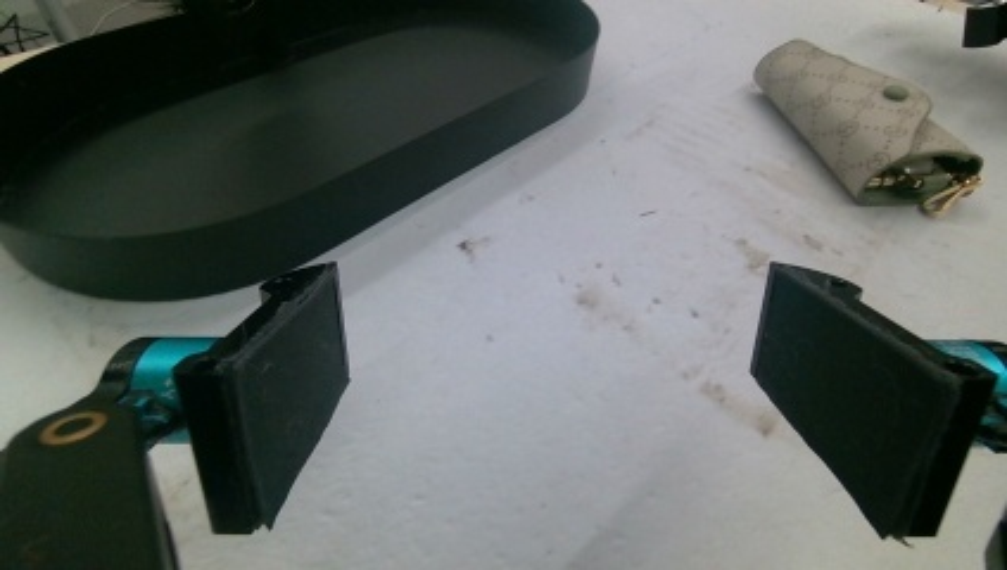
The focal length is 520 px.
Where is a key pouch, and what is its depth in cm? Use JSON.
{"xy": [853, 110], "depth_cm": 24.2}
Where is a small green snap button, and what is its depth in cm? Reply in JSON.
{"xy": [896, 91], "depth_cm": 24.5}
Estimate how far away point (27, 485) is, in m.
0.05
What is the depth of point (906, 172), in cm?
22.9
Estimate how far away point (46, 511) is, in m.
0.05
